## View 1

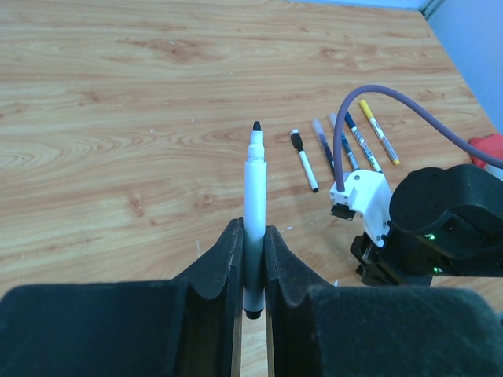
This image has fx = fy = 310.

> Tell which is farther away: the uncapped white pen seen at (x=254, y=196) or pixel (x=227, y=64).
Between the uncapped white pen seen at (x=254, y=196) and pixel (x=227, y=64), the one lying at greater depth is pixel (x=227, y=64).
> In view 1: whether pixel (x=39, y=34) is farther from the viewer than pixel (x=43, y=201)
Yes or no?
Yes
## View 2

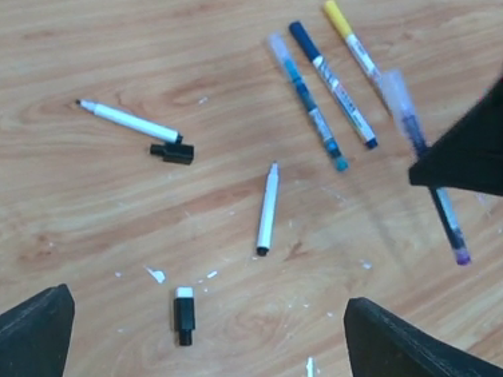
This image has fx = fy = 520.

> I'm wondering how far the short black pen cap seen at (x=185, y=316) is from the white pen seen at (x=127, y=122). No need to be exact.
As the crow flies, the white pen seen at (x=127, y=122) to the short black pen cap seen at (x=185, y=316) is 16 centimeters.
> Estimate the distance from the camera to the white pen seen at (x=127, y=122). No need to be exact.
From where the picture was taken, the white pen seen at (x=127, y=122) is about 41 centimeters away.
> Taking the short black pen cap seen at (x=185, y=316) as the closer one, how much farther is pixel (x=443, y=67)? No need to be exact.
Relative to the short black pen cap seen at (x=185, y=316), pixel (x=443, y=67) is further back by 23 centimeters.
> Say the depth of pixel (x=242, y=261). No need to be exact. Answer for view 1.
Pixel (x=242, y=261) has a depth from the camera of 13 centimeters.
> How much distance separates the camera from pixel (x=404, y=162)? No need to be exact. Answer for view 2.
The range from the camera to pixel (x=404, y=162) is 51 centimeters.
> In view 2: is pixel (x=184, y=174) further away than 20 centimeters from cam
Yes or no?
Yes
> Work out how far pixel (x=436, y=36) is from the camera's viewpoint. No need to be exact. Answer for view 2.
The range from the camera to pixel (x=436, y=36) is 60 centimeters.
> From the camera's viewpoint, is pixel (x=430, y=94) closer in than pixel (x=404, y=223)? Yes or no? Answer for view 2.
No
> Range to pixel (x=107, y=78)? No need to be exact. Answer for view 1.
Relative to the camera, pixel (x=107, y=78) sits at a depth of 46 centimeters.
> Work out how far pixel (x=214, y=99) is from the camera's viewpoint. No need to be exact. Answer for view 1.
As far as I can tell, pixel (x=214, y=99) is 50 centimeters from the camera.
